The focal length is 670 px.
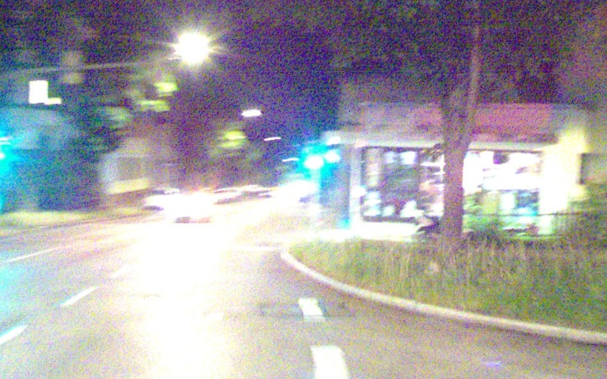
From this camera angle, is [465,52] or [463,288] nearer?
[463,288]

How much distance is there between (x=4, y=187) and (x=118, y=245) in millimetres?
14618

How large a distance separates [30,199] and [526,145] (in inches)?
930

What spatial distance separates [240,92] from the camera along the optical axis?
63654mm

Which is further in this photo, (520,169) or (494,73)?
(520,169)

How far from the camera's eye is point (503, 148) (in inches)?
730

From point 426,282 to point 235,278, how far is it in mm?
4196

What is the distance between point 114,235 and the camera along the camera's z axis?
23157mm

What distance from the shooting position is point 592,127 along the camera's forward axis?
1875 cm

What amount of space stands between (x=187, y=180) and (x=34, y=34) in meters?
46.7

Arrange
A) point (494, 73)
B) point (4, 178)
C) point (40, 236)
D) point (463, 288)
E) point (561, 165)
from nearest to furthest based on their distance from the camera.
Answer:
point (463, 288), point (494, 73), point (561, 165), point (40, 236), point (4, 178)

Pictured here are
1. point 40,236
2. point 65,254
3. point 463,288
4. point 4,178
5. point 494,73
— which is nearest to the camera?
point 463,288

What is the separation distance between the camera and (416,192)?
19.2 meters

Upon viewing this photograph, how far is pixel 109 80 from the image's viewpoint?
3090cm

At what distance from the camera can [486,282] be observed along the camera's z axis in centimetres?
802

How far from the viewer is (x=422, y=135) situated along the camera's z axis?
58.9 feet

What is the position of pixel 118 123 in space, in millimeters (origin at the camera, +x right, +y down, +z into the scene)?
(-8474, -2949, 30814)

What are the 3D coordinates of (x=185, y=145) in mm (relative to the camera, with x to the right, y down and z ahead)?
(-10516, -3812, 60240)

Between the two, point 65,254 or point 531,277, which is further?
point 65,254

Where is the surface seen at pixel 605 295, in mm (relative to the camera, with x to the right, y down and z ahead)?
(3122, 1063, 6826)

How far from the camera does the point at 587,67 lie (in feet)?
61.8

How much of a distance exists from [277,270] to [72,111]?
90.1 feet

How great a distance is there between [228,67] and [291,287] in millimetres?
54603
